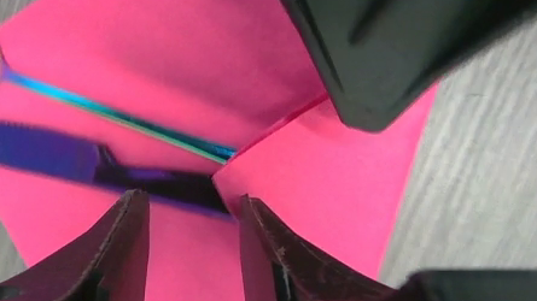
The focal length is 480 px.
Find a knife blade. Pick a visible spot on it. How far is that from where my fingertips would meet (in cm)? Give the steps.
Where the fingertips would meet: at (193, 206), depth ≈ 14.9 cm
Knife blade: at (18, 146), depth ≈ 20.2 cm
Ahead = object depth − fingertip depth = 20.2 − 14.9 = 5.3 cm
Right of the fingertips ≈ -7.6 cm
Down from the fingertips ≈ -1.9 cm
Total distance = √(ahead² + right² + down²) = √(5.3² + (-7.6)² + (-1.9)²) = 9.5 cm
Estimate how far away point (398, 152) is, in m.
0.171
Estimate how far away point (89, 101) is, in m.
0.195
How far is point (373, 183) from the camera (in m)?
0.174
